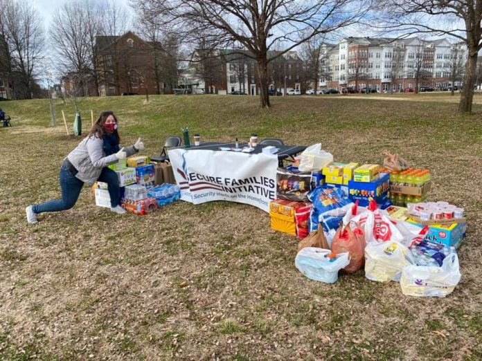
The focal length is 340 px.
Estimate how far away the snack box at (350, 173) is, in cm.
396.7
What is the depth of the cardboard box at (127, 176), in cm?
528.9
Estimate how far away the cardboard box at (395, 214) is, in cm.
374.5
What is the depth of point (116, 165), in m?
5.23
